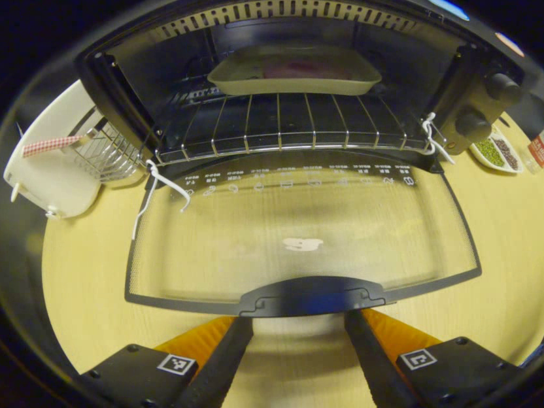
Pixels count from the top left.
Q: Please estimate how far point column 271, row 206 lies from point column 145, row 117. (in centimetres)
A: around 15.4 centimetres
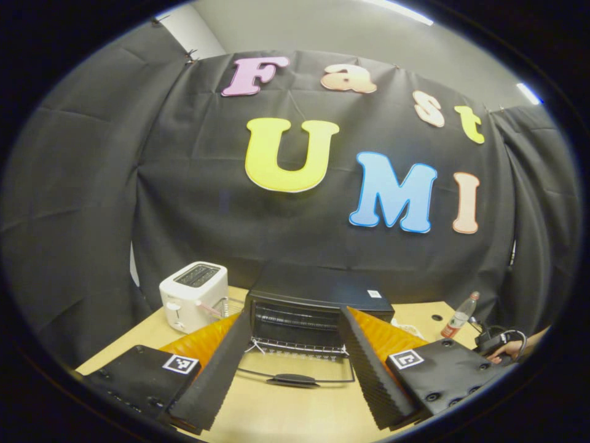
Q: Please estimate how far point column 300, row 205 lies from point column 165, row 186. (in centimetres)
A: around 58.6 centimetres
